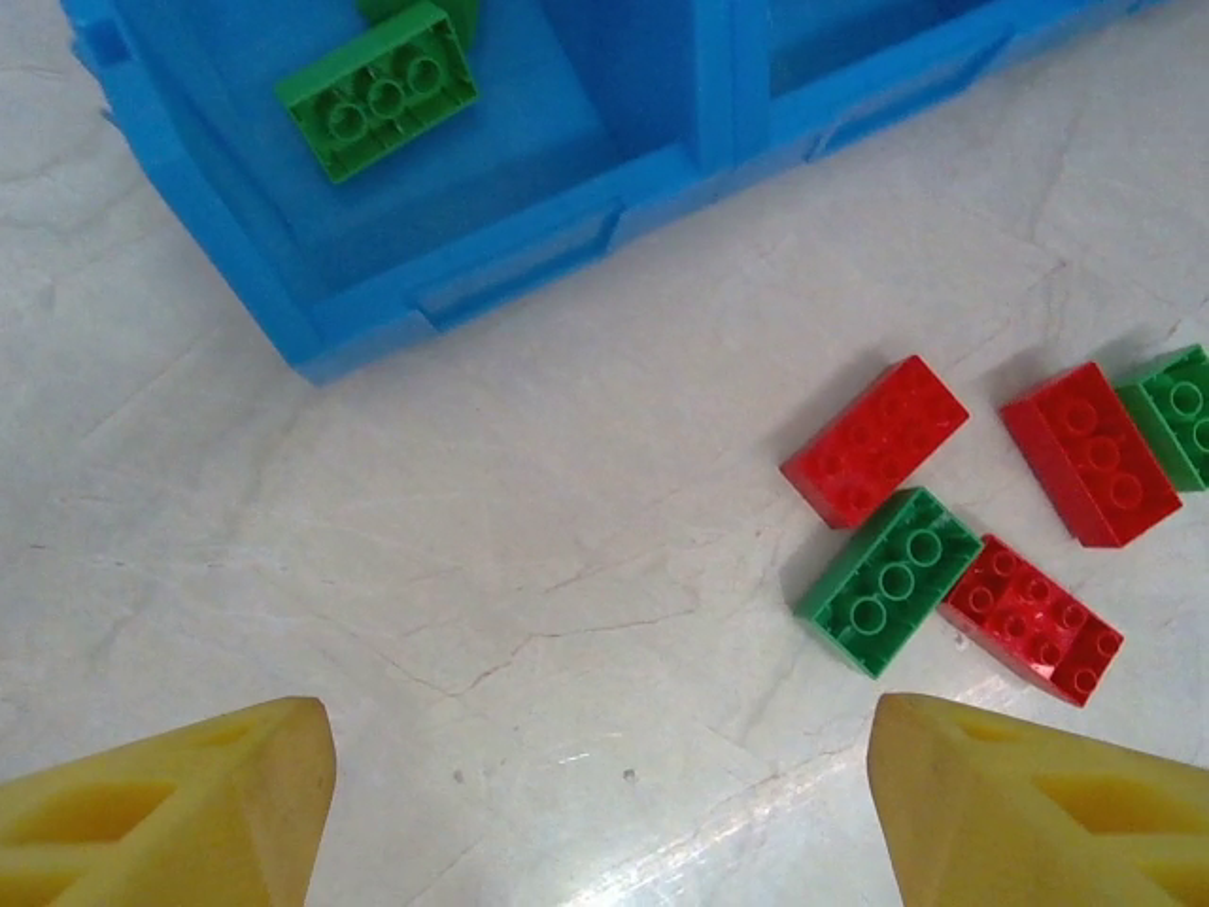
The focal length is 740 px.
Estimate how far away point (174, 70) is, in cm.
20.2
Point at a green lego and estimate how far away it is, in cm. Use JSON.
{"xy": [909, 556], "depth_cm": 26.1}
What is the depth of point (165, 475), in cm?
26.2
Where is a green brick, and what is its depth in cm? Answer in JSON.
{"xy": [1164, 395], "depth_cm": 27.9}
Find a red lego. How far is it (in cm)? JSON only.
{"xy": [854, 463], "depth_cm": 26.8}
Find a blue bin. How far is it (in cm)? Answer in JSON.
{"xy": [624, 112], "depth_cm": 26.7}
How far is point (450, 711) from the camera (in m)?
0.263
